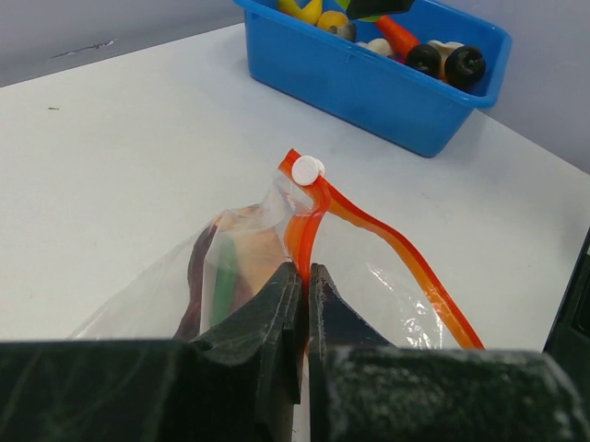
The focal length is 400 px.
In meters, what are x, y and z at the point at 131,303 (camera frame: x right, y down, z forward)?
(-0.147, 0.075, 0.370)

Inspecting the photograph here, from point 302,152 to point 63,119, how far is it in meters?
0.305

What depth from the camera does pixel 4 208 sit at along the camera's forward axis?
417mm

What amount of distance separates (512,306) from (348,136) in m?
0.323

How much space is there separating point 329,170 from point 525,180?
328 millimetres

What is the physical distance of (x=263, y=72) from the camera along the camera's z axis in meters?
0.628

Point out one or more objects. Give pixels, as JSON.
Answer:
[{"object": "zipper", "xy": [401, 246]}]

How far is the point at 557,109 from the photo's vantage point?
67.4 cm

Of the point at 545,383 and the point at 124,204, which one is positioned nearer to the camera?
the point at 545,383

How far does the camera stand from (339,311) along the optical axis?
0.310 feet

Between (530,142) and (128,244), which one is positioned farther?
(530,142)

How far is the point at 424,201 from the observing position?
536 mm

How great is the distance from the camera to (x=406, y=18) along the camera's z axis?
720 mm

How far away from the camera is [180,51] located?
670 mm

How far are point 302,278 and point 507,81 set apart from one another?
0.742 metres

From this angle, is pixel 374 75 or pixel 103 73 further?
pixel 103 73

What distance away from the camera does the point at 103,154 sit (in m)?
0.489

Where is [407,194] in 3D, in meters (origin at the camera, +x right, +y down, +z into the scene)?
(0.154, -0.036, 0.538)
